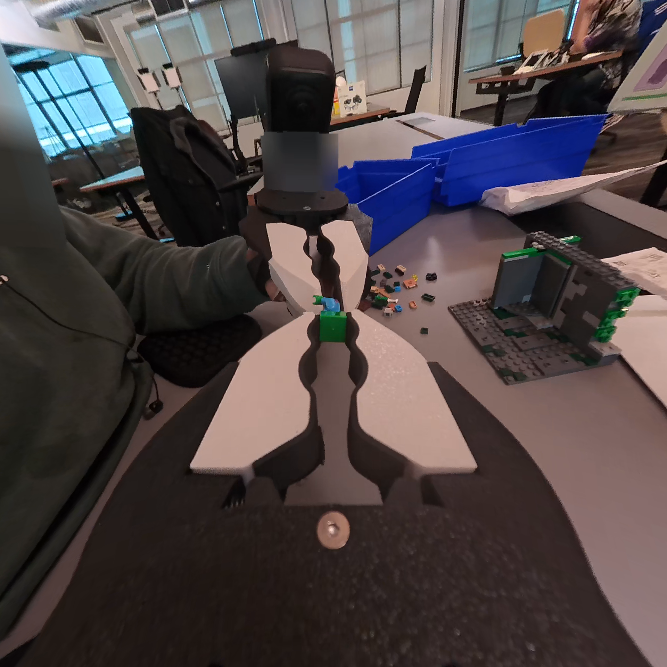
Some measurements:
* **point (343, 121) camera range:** 2481 millimeters
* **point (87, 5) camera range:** 4183 millimeters
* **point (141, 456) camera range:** 65 millimeters
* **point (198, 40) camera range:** 4960 millimeters
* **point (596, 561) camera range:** 161 millimeters
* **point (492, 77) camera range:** 2711 millimeters
